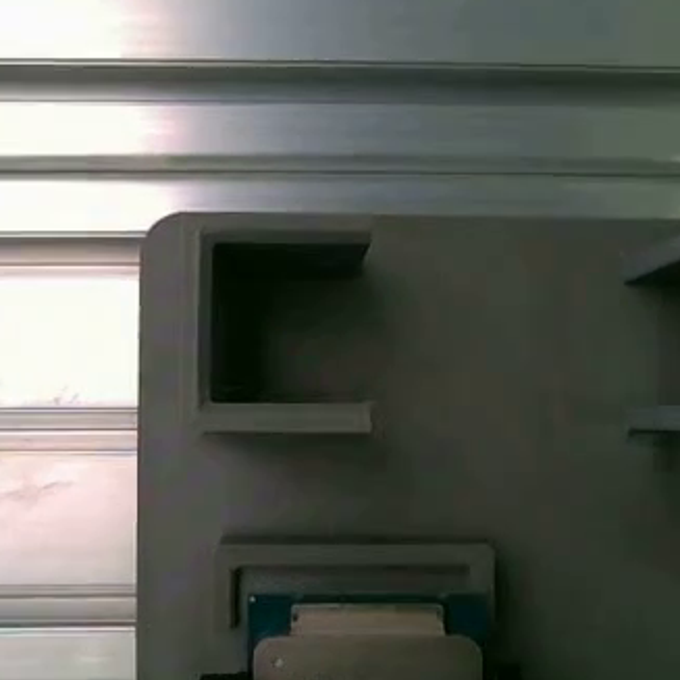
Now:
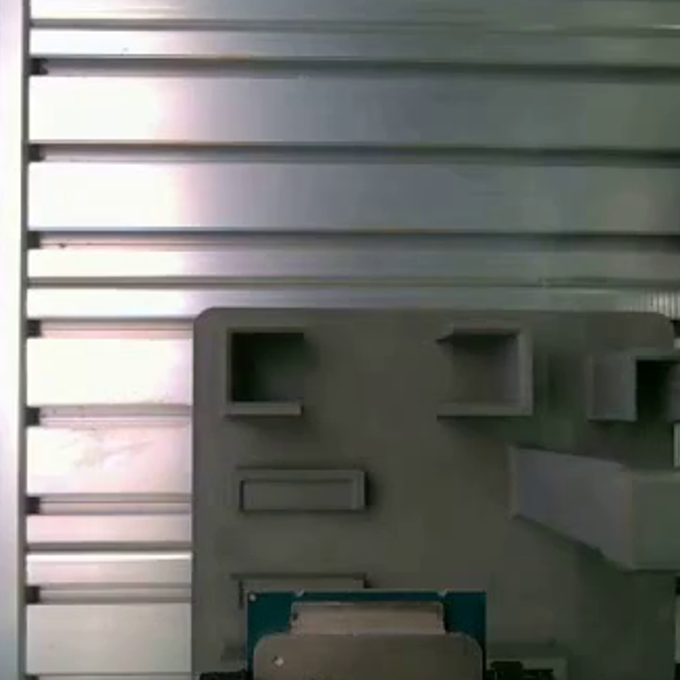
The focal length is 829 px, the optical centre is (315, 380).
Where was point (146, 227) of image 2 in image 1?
[53, 59]
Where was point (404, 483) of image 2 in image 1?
[566, 569]
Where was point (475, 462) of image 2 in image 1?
out of view
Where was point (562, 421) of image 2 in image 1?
out of view
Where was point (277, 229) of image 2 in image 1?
[311, 66]
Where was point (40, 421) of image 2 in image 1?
out of view
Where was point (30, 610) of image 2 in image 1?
out of view
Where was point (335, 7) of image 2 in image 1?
out of view
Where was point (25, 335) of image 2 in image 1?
out of view
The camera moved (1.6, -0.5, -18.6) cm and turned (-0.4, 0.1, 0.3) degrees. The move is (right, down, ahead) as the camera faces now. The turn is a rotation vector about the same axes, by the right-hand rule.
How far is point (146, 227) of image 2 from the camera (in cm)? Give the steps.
Same point in image 1: (53, 59)
Lens distortion: small
With the camera's turn undone = (53, 59) rotated by (0.4, -0.1, -0.3) degrees = (49, 54)
Parallax in y = 54 - 227 = -173 px
Pixels from centre = 54 - 380 = -326 px
Depth = (focal length · move down - pixels from centre · move ahead) / parallax = (829 · (-0.5) - (-326) · (-18.6)) / (-173) = (-414.5 - 6063.6) / (-173) = -6478.1 / (-173) = 37.4 cm
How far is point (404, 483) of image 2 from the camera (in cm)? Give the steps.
Same point in image 1: (566, 569)
Lens distortion: small
With the camera's turn undone = (566, 569) rotated by (0.4, -0.1, -0.3) degrees = (565, 562)
Parallax in x = 565 - 404 = 161 px
Pixels from centre = 565 - 315 = 250 px
Depth = (focal length · move right - pixels from centre · move ahead) / parallax = (829 · 1.6 - 250 · (-18.6)) / 161 = (1326.4 - (-4650)) / 161 = 5976.4 / 161 = 37.1 cm
